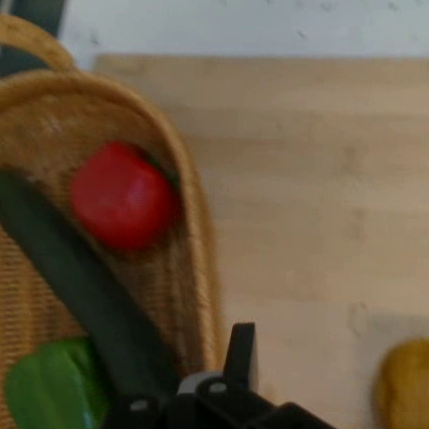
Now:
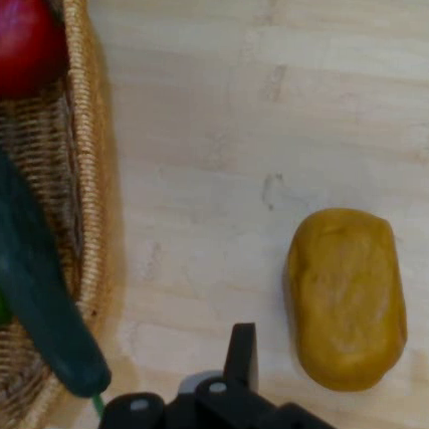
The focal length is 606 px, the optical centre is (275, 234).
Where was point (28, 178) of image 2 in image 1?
[148, 313]
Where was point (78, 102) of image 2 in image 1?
[196, 260]
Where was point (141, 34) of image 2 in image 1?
[237, 185]
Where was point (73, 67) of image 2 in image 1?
[190, 231]
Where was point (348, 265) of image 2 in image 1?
out of view
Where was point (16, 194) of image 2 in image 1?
[147, 338]
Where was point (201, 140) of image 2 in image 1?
[292, 274]
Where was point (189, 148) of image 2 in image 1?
[282, 282]
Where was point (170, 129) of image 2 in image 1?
[265, 265]
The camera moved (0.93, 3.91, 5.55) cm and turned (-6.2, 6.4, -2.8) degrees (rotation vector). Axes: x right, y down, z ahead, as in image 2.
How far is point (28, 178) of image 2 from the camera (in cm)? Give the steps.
Match in image 1: (148, 313)
Lens distortion: small
Corrected for the turn = (148, 313) rotated by (6.2, -6.4, 2.8) degrees = (74, 240)
Disparity in y = 240 − 178 = 62 px
Pixels from centre = 240 − 234 = 6 px
Depth = (focal length × move down − pixels from centre × move ahead) / disparity = (606 × 3.91 − 6 × 5.55) / 62 = (2369.46 − 33.3) / 62 = 2336.16 / 62 = 37.7 cm
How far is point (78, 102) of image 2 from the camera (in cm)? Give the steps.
Match in image 1: (196, 260)
Lens distortion: small
Corrected for the turn = (196, 260) rotated by (6.2, -6.4, 2.8) degrees = (126, 188)
Disparity in y = 188 − 102 = 86 px
Pixels from centre = 188 − 234 = -46 px
Depth = (focal length × move down − pixels from centre × move ahead) / disparity = (606 × 3.91 − (-46) × 5.55) / 86 = (2369.46 − (-255.3)) / 86 = 2624.76 / 86 = 30.5 cm
